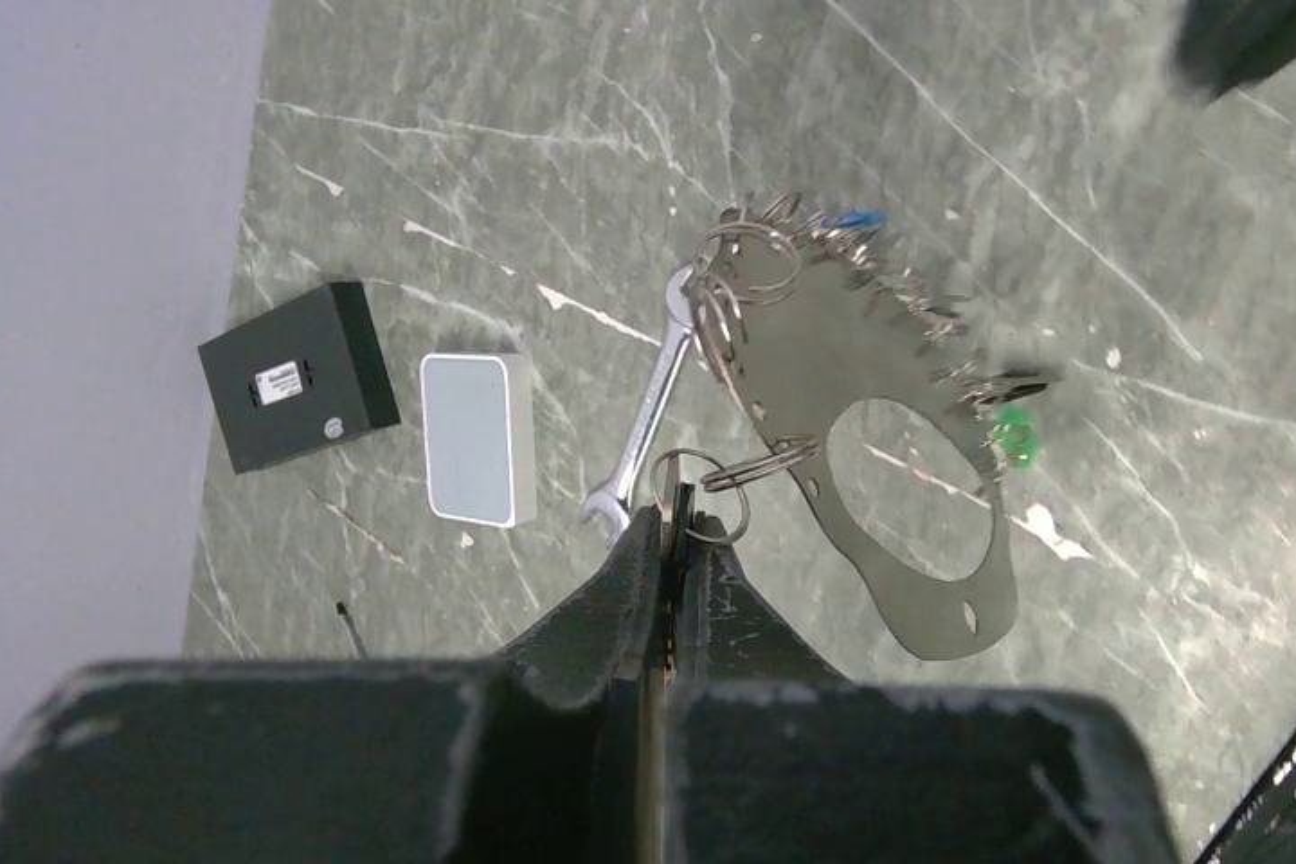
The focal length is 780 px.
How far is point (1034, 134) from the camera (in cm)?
33.3
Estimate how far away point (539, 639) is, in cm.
8.6
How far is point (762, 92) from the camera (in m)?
0.382
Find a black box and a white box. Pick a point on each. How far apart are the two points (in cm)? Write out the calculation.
Black box: pixel (301, 373), depth ~ 52.7 cm
White box: pixel (476, 436), depth ~ 47.2 cm
Difference in the image plane ~ 14.4 cm
Depth difference = 52.7 - 47.2 = 5.5 cm
Distance = sqrt(difference in the image plane**2 + depth difference**2) = sqrt(14.4**2 + 5.5**2) = 15.4 cm
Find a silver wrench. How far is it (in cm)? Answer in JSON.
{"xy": [650, 423], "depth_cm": 44.0}
